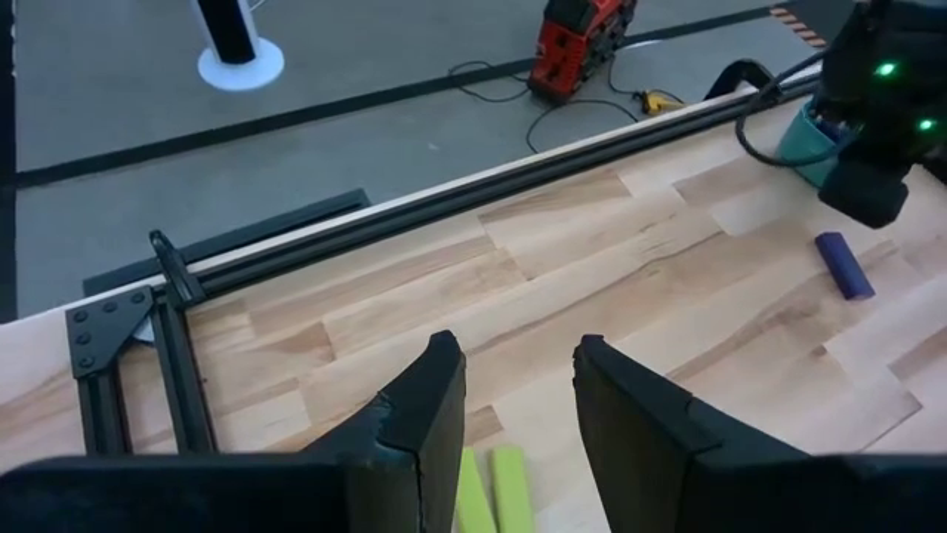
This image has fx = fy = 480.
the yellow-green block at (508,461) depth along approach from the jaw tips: 19.7cm
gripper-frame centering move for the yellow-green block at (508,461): 1.2cm right, then 20.5cm down
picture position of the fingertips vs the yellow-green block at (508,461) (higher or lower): higher
